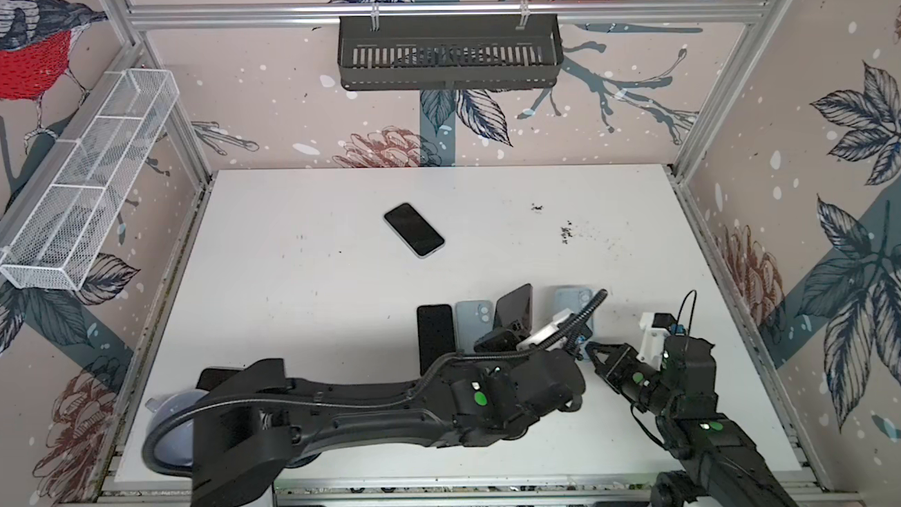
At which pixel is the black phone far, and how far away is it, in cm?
(421, 236), 114.7 cm
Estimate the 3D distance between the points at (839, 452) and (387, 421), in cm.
81.0
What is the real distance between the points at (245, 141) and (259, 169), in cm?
8.1
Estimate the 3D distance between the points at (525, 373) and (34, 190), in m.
0.717
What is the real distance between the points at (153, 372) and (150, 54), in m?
0.625
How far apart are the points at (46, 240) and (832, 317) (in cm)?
121.2
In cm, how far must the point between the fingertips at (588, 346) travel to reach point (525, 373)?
36.1
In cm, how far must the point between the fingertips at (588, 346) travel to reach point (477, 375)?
37.2
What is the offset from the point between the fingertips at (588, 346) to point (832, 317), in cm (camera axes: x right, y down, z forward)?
37.6, -6.3, -5.9
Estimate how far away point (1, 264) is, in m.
0.638
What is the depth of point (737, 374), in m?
0.924
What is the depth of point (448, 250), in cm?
108.9
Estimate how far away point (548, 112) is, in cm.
118.0
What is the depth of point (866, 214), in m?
0.746
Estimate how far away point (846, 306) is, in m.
0.786
